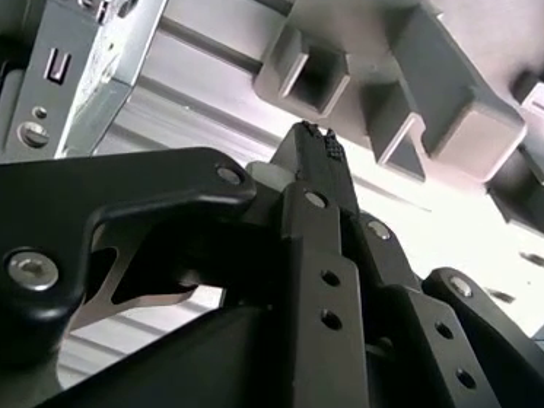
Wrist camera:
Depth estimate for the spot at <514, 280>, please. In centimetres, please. 43.6
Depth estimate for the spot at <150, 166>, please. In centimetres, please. 10.4
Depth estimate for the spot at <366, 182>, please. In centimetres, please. 39.3
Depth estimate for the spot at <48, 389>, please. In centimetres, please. 7.2
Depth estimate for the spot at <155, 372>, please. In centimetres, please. 7.1
